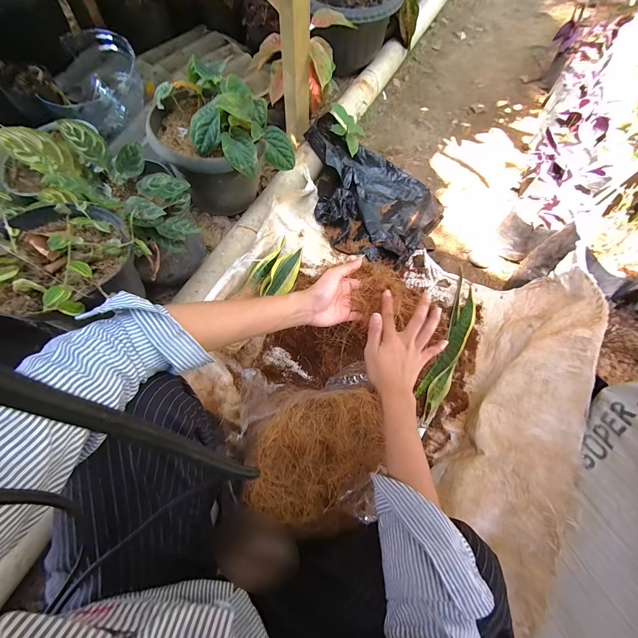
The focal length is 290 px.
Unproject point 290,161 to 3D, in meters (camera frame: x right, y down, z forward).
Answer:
(-0.061, -0.330, 0.612)

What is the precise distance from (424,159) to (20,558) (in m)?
1.328

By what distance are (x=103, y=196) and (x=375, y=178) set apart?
2.299 ft

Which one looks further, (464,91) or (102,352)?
(464,91)

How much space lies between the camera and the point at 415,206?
0.839 meters

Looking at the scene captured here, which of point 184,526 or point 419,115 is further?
point 419,115

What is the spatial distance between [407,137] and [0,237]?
3.600ft

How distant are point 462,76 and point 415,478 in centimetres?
149.9

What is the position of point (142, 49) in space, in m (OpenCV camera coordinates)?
(-0.571, -0.874, 0.944)

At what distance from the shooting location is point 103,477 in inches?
9.85

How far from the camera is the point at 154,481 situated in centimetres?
26.4

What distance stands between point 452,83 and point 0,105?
59.52 inches

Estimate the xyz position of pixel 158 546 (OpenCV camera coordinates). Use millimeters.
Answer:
(-159, 226, 289)

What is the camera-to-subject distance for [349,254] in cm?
77.3

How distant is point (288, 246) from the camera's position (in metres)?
0.760

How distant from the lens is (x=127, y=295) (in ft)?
0.863

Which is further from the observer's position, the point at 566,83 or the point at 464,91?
the point at 464,91

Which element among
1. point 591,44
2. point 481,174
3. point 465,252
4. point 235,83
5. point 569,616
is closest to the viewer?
point 569,616

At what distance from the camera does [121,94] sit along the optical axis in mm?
755

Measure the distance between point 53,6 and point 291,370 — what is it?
120.4cm

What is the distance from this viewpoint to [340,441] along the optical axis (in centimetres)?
48.3

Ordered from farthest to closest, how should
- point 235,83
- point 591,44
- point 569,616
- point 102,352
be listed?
point 591,44 > point 235,83 > point 569,616 > point 102,352

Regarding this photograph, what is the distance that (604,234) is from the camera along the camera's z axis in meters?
0.631
